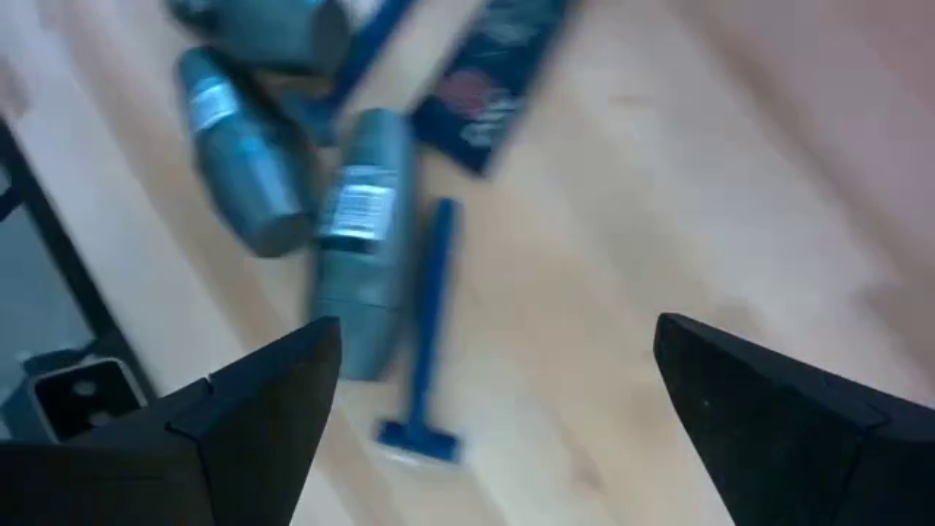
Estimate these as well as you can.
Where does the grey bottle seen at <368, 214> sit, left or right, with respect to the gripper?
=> left
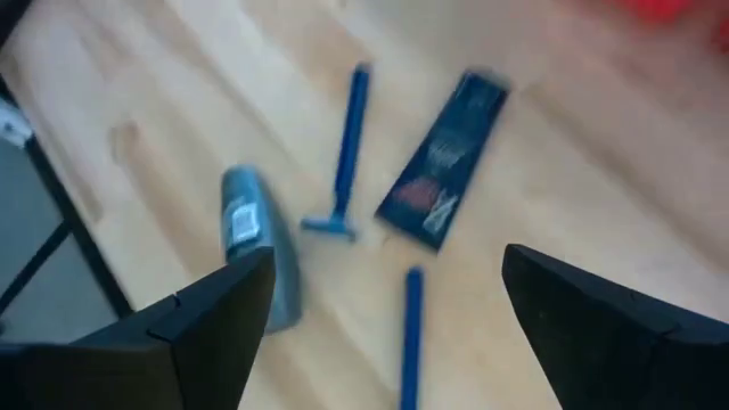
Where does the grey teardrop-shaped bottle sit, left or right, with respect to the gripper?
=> left
